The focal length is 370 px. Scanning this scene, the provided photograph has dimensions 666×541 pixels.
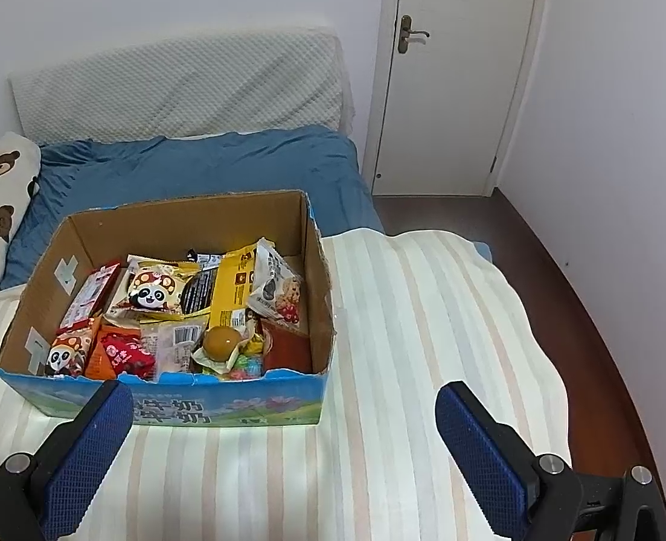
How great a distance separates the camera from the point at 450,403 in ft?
0.34

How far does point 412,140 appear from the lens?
1.92 m

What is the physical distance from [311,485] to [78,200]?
4.239ft

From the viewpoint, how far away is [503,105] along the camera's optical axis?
72.10 inches

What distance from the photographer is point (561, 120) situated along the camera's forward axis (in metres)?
1.57

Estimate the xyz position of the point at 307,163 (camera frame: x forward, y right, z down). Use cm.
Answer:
(134.4, -9.0, -39.7)

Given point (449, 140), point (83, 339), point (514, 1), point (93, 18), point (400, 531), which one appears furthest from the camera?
point (449, 140)

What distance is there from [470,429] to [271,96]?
1.64 metres

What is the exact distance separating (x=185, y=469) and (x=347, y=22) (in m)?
1.70

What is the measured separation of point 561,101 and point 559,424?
1.84m

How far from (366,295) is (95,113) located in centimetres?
155.8

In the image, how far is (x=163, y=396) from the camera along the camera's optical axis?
0.937 feet

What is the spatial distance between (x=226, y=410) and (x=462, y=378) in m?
0.26

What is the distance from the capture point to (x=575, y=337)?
58.78 inches

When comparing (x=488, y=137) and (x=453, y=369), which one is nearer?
(x=453, y=369)

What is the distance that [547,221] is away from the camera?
6.041 ft

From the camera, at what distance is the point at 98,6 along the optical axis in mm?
1028

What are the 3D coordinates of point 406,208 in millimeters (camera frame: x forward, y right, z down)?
(2060, 416, -346)

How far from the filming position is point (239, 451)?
333 mm

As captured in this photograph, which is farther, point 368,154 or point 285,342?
point 368,154

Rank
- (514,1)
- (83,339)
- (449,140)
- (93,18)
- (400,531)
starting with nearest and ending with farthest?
1. (400,531)
2. (83,339)
3. (93,18)
4. (514,1)
5. (449,140)

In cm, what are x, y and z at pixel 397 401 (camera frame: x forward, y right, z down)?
(37.3, 7.1, 13.6)

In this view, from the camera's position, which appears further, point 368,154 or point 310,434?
point 368,154
